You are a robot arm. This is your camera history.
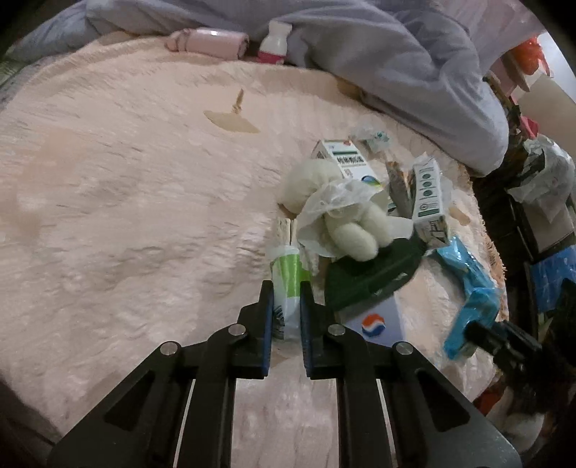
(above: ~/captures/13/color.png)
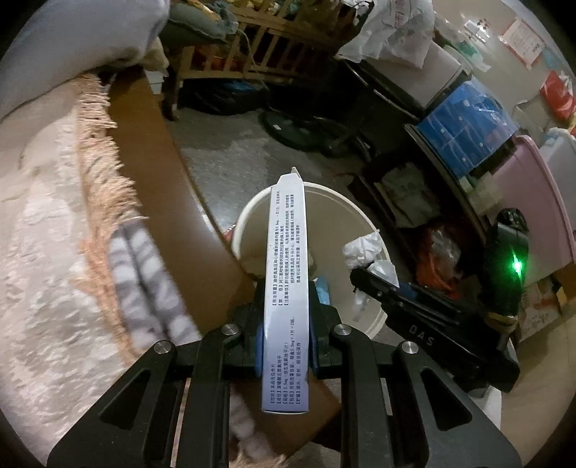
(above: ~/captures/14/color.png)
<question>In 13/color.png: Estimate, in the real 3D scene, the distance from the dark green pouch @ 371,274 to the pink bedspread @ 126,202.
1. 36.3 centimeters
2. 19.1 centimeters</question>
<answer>2. 19.1 centimeters</answer>
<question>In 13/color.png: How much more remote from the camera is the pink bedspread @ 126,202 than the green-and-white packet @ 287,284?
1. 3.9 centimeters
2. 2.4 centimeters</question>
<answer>1. 3.9 centimeters</answer>
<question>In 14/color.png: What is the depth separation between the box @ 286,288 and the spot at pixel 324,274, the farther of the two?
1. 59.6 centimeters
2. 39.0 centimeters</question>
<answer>2. 39.0 centimeters</answer>
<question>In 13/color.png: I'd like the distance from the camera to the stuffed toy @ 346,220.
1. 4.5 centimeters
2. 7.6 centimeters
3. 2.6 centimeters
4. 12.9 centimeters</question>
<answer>4. 12.9 centimeters</answer>
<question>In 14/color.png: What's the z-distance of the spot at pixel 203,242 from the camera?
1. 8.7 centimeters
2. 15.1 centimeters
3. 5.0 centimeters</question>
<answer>2. 15.1 centimeters</answer>
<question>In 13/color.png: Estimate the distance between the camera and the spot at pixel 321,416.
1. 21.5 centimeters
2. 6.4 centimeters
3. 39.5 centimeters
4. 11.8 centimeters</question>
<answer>4. 11.8 centimeters</answer>
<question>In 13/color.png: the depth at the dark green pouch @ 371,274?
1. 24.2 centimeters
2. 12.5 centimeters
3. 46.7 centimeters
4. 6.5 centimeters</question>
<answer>2. 12.5 centimeters</answer>
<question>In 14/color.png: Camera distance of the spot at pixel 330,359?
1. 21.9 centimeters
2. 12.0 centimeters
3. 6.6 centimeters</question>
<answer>3. 6.6 centimeters</answer>
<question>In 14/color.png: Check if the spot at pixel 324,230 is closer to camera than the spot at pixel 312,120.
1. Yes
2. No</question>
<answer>1. Yes</answer>
